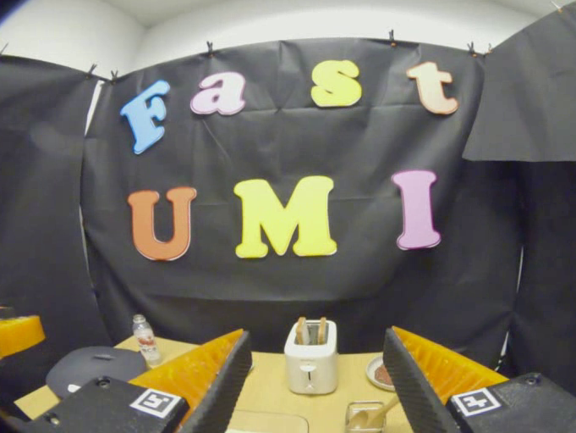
Estimate the camera's range to pixel <368, 316>. Reply in plain English. -> Roughly 879 millimetres from the viewpoint.
What's the depth to pixel <297, 22>? Reply in plain English. -> Roughly 1100 millimetres.
Checking: how far is pixel <250, 287> from my camera right now? Reply in plain English. -> 933 millimetres, roughly.
